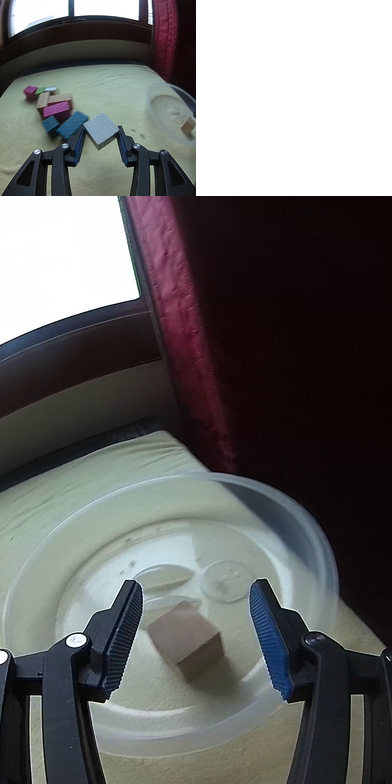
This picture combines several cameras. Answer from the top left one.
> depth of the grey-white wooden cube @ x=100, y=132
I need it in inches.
3.7 in
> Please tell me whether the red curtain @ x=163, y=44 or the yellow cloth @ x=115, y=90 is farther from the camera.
the red curtain
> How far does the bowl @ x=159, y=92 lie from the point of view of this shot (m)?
0.266 m
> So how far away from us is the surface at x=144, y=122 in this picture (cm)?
19.0 cm
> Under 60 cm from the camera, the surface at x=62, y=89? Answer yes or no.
yes
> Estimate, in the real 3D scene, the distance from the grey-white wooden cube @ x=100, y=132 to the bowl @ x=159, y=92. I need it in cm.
26.8 cm
